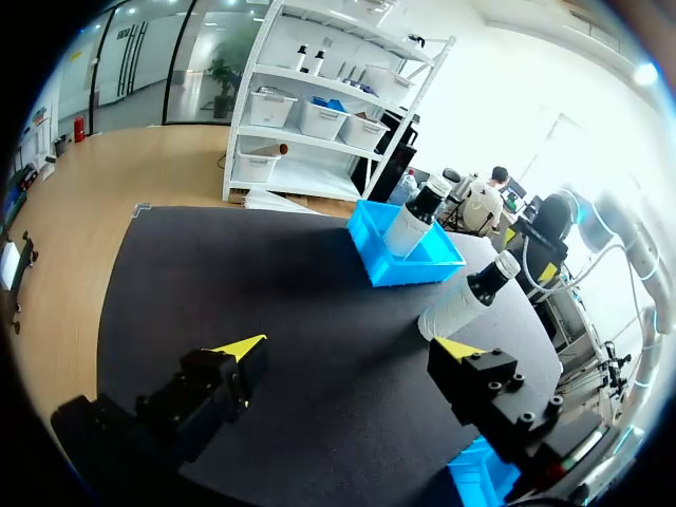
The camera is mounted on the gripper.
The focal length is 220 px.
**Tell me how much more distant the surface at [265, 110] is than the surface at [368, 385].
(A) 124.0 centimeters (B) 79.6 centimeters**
B

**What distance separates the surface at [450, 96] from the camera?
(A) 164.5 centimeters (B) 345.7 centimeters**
A

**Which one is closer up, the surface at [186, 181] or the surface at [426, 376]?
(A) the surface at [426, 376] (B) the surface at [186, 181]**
A

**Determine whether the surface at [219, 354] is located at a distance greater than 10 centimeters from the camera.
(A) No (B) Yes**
A

